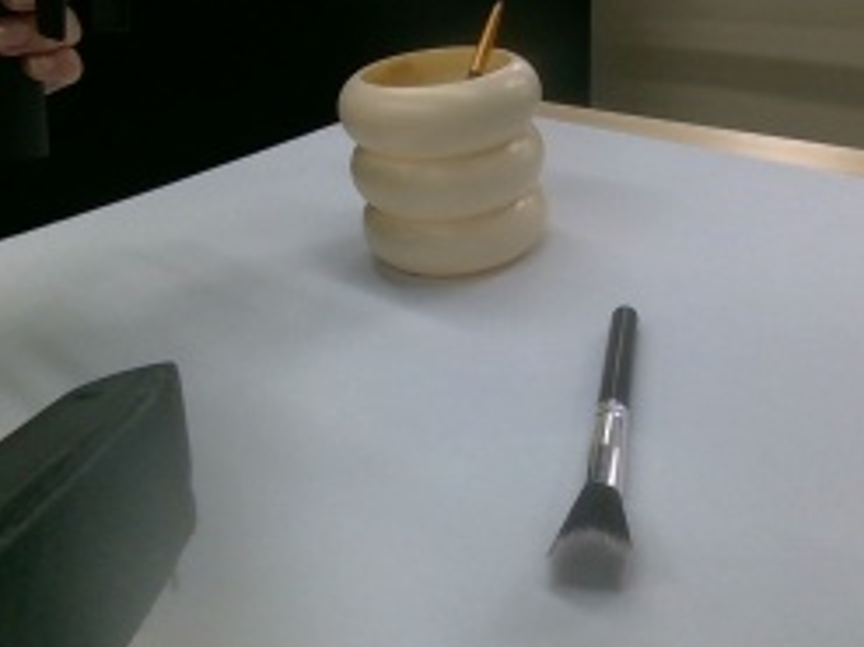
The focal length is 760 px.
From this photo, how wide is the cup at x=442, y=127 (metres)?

I'd put it at 0.098 m.

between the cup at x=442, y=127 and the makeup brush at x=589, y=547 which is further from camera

My answer is the cup.

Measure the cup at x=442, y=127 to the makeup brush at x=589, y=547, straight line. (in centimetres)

About 20.5 cm apart.

